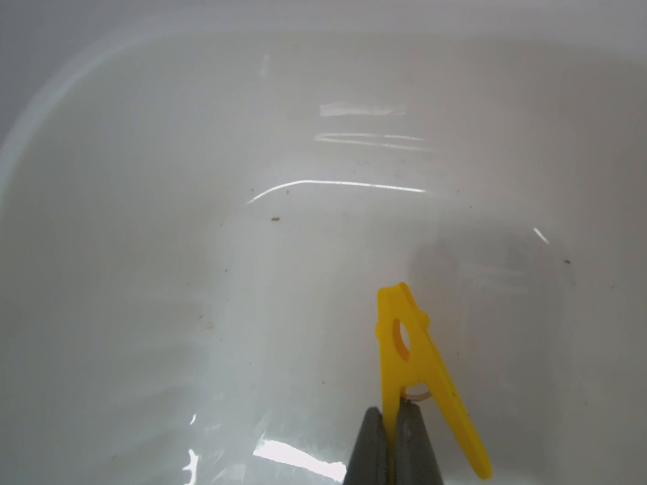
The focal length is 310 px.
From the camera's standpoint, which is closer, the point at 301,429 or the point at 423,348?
the point at 423,348

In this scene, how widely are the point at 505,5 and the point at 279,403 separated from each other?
0.539 feet

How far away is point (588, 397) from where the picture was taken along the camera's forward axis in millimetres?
91

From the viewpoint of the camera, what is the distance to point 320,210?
0.374 feet

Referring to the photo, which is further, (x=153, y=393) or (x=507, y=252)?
(x=153, y=393)

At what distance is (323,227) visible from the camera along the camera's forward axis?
0.114 meters

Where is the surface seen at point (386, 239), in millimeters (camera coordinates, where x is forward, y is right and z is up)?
(110, 24, 1)

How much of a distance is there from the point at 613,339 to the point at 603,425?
0.085ft

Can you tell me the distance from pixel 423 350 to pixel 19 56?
219 millimetres

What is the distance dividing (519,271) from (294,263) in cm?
8.0

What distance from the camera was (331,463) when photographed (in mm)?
114

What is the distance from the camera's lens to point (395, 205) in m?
0.109

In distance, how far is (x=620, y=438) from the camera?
89 millimetres

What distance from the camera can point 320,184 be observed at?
11.4cm

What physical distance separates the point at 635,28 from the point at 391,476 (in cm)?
16.0

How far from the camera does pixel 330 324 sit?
0.114 m

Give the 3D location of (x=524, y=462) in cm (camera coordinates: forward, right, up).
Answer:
(9.5, 6.7, -6.8)

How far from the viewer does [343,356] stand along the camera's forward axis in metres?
0.113

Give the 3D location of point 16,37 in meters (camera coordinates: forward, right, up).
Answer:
(0.163, -0.146, 0.092)

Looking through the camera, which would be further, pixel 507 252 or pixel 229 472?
pixel 229 472

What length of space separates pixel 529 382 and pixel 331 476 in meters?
0.077
